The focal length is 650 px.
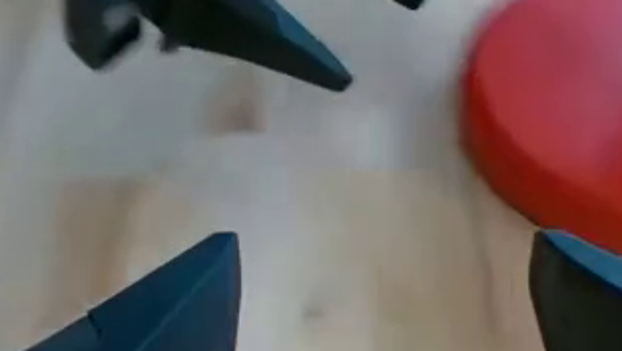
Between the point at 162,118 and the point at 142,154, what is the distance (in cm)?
2.3

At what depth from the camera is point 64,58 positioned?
35.3 centimetres

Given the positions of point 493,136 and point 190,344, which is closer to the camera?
point 190,344

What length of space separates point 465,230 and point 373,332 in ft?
0.18

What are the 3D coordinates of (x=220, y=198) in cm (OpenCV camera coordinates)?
(-3.9, 1.0, 28.2)

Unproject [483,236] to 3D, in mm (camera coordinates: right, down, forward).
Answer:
(68, 24, 253)

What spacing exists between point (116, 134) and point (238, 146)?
0.06 m

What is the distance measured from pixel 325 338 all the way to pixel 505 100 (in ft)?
0.39

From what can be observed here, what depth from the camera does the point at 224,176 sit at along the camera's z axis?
289 millimetres

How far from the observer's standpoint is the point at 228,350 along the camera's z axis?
0.10 metres

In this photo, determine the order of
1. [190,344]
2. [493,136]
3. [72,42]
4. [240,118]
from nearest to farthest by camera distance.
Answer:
[190,344], [72,42], [493,136], [240,118]

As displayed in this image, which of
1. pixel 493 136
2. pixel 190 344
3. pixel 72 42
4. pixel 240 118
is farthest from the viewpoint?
pixel 240 118

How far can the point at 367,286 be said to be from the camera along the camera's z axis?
9.74 inches

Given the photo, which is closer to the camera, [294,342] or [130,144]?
[294,342]

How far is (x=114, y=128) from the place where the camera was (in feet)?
1.04

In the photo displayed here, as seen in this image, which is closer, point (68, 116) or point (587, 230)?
point (587, 230)

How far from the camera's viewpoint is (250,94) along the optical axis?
1.043ft

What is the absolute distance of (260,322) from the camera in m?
0.24

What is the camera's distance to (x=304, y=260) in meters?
0.26

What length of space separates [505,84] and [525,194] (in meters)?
0.05

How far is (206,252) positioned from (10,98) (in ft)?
0.94

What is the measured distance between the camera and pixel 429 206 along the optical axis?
265 mm

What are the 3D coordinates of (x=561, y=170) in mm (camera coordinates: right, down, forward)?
(92, -2, 234)
